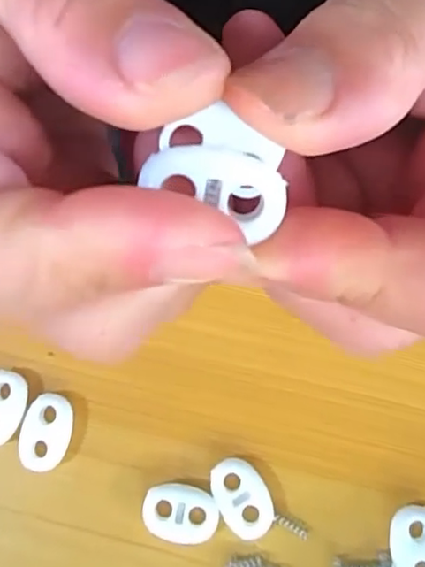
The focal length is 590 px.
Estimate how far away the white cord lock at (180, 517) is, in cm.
17.8
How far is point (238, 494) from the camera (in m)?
0.17
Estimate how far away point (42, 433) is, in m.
0.18
